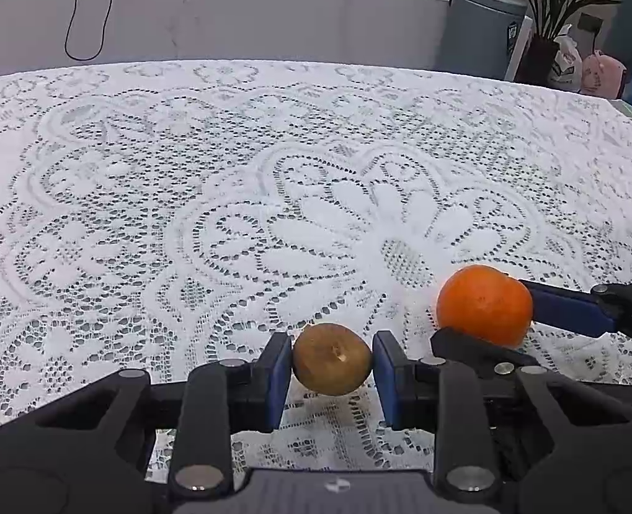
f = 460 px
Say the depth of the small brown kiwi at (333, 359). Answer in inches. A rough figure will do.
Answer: 6 inches
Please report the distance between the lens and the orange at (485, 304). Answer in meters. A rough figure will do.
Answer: 0.18 meters
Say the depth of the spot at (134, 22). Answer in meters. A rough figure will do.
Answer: 1.23 meters
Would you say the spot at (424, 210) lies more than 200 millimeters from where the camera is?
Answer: yes
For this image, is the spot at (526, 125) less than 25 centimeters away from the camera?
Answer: no
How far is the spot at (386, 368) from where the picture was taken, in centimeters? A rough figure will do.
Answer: 12 centimeters
